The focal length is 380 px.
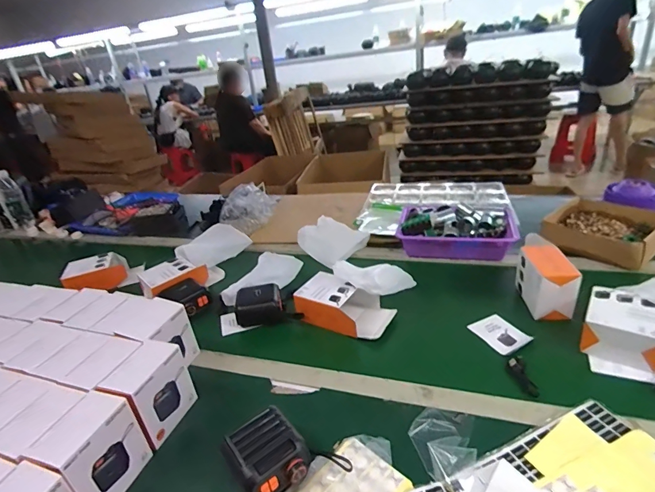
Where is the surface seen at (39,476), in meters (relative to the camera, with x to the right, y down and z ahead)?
(-0.305, 0.244, 0.400)

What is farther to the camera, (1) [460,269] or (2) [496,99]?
(2) [496,99]

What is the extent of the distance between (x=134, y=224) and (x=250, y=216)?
404mm

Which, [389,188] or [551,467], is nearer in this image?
[551,467]

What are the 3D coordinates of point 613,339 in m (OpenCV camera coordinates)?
(0.443, 0.145, 0.584)

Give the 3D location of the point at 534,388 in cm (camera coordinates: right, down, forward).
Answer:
(30.6, 21.2, 55.9)

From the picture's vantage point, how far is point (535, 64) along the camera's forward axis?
7.483ft

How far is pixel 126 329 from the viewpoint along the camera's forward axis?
2.022ft

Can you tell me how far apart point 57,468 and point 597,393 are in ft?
2.33

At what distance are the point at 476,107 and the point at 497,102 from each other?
125mm

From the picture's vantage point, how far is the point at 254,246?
1080 millimetres

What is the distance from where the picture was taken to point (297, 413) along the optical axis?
58.1 cm

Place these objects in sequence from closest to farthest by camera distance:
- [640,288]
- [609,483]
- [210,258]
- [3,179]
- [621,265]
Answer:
[609,483], [640,288], [621,265], [210,258], [3,179]

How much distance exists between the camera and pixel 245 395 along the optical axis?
24.34 inches

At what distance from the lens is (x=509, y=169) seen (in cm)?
250.4

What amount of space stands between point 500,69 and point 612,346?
2.23 meters

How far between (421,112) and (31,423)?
2.56 metres

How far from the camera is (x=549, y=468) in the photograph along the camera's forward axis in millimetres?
447

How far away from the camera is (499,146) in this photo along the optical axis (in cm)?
243.0

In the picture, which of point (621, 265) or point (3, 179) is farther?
point (3, 179)

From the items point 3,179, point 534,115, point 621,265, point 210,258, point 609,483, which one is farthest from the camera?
point 534,115

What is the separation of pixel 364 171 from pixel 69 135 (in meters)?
1.54

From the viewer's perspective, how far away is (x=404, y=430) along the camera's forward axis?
521mm
